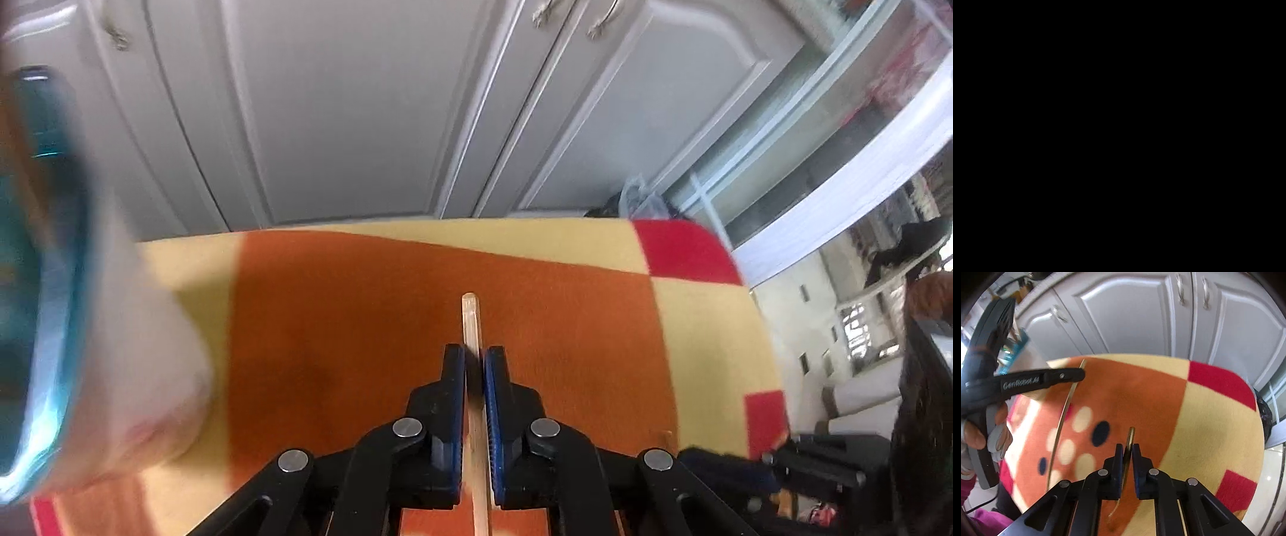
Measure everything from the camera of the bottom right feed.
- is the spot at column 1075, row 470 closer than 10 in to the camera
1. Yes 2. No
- 1
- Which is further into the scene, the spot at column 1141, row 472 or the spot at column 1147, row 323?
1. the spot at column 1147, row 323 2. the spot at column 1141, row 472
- 1
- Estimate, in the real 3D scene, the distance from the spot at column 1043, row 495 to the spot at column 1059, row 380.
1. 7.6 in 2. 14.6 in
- 1
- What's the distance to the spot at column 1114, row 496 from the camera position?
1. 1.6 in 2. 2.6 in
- 2
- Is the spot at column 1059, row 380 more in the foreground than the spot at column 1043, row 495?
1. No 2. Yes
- 2
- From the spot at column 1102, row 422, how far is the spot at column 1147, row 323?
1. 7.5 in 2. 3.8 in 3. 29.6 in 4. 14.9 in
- 4
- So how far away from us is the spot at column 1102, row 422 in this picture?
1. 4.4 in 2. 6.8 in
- 2
